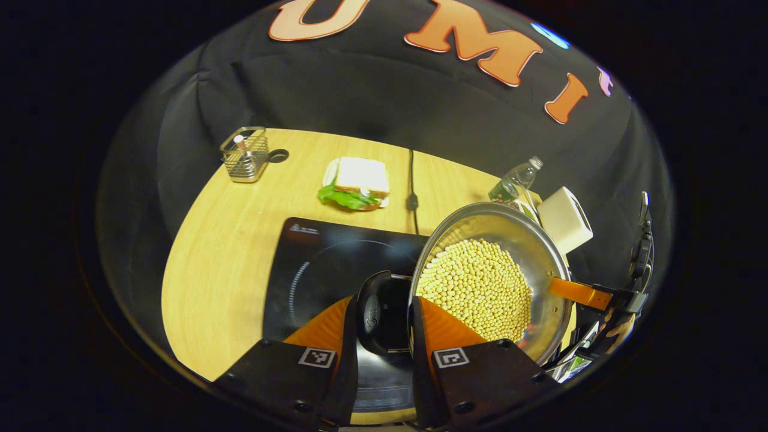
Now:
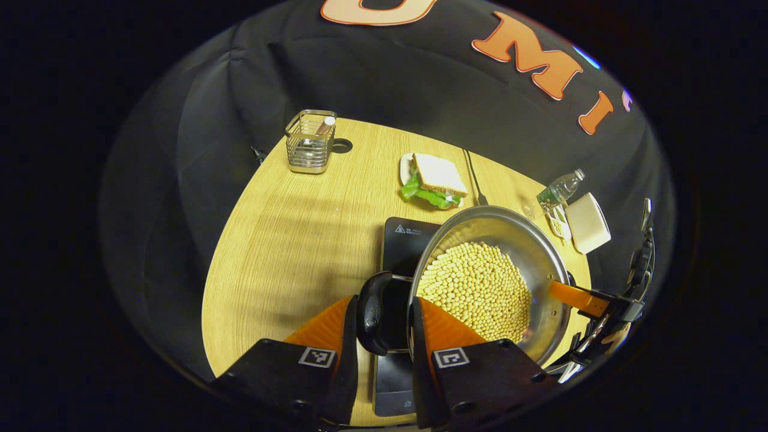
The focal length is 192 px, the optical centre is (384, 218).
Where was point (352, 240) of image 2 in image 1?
[270, 241]
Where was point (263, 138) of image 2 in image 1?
hidden
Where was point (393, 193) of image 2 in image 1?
[314, 196]
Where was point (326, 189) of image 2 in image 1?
[256, 195]
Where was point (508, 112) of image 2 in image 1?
[457, 106]
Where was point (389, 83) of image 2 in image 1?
[329, 92]
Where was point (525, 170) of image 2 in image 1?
[484, 167]
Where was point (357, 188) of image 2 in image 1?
[282, 194]
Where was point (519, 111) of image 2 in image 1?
[471, 104]
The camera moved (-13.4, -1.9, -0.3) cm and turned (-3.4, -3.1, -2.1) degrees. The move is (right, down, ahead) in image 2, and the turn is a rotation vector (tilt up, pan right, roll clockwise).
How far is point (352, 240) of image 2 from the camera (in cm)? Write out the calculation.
Match in image 1: (270, 241)
Lens distortion: too large to triangulate
Estimated depth ≈ 29.4 cm
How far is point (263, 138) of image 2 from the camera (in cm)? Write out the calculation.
Match in image 1: hidden, so can't triangulate
Estimated depth ≈ 62.1 cm
